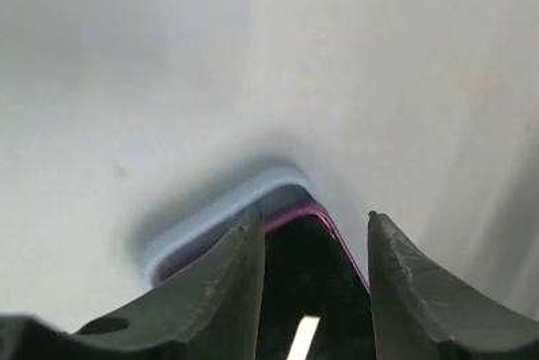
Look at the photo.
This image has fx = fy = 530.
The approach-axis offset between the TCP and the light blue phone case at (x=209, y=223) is 3 cm.
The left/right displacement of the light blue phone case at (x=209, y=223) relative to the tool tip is 4 cm to the left.
